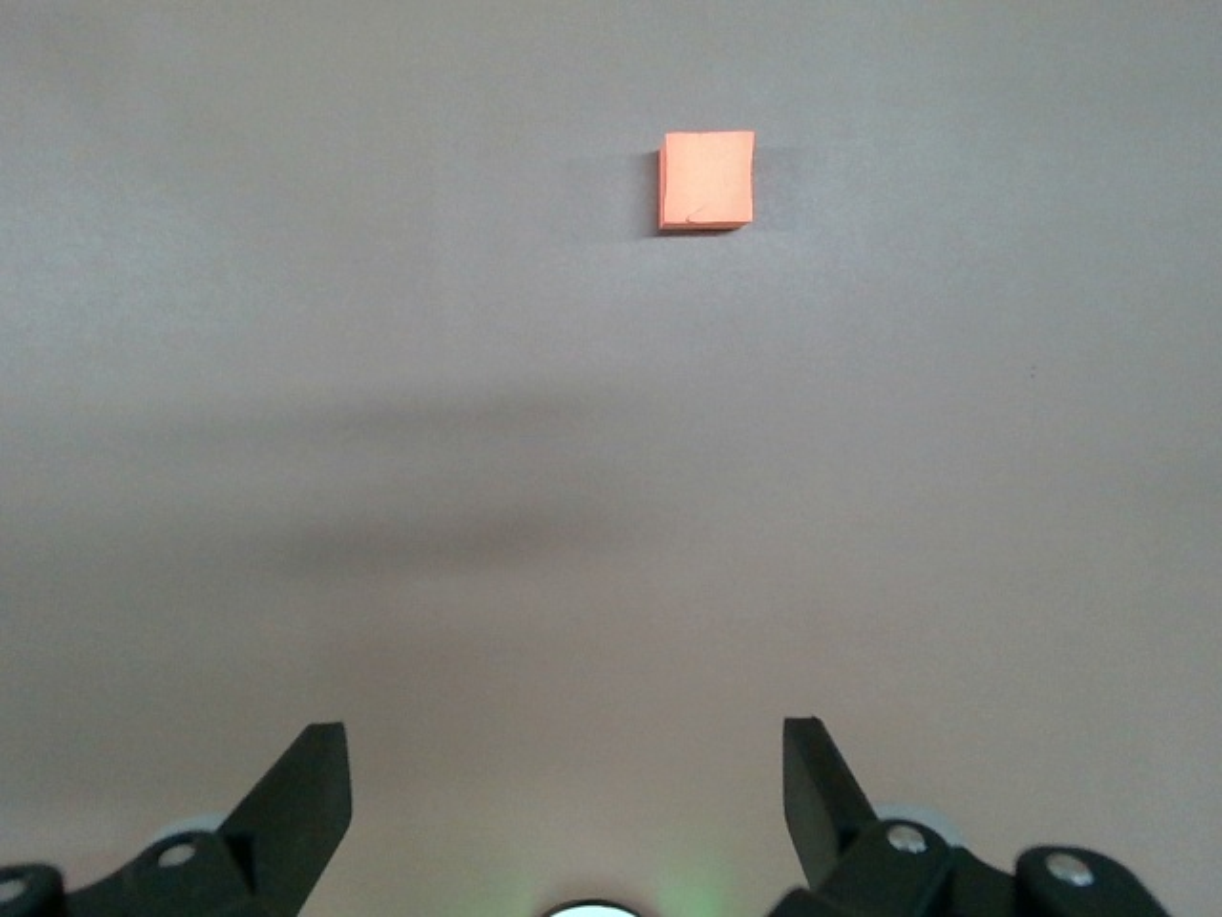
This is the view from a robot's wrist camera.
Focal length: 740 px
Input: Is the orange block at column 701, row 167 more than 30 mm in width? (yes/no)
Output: yes
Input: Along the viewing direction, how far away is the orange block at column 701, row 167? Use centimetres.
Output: That's 52.0 cm.
